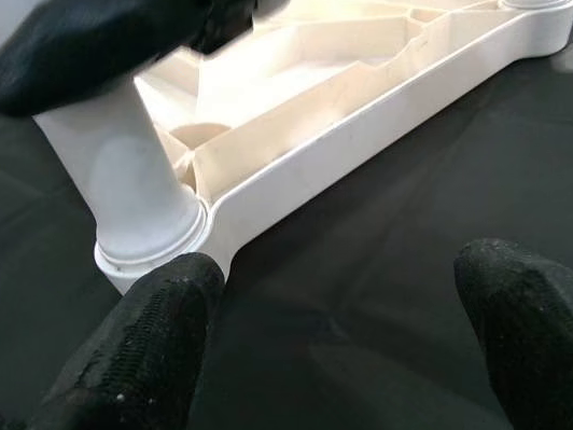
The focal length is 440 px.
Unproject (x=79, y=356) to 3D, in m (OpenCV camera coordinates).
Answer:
(-0.030, 0.020, 0.064)

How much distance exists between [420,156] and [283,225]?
103mm

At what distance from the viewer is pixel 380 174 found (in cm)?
27.7

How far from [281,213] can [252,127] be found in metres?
0.053

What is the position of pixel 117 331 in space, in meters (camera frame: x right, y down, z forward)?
(-0.025, 0.018, 0.068)

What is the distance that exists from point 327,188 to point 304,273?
71 mm

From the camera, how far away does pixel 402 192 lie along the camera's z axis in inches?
10.23

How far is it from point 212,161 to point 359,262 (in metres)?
0.098

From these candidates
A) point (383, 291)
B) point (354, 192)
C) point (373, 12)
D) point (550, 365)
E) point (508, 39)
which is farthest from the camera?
point (373, 12)

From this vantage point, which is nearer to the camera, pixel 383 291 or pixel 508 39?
pixel 383 291

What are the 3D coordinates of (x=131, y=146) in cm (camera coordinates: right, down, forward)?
(-6.1, -2.7, 17.8)

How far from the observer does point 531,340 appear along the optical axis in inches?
2.69

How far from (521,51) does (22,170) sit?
0.425 metres

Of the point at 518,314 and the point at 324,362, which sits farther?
the point at 324,362

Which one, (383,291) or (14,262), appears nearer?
(383,291)

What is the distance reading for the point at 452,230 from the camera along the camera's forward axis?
228mm

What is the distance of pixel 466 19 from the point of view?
0.352 meters

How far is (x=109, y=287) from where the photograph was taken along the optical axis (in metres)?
0.242

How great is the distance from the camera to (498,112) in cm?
30.6

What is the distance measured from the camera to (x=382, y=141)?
287 millimetres

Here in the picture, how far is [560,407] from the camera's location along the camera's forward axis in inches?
2.40

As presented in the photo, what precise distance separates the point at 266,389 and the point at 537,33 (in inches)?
13.41

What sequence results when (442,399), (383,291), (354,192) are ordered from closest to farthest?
(442,399) < (383,291) < (354,192)
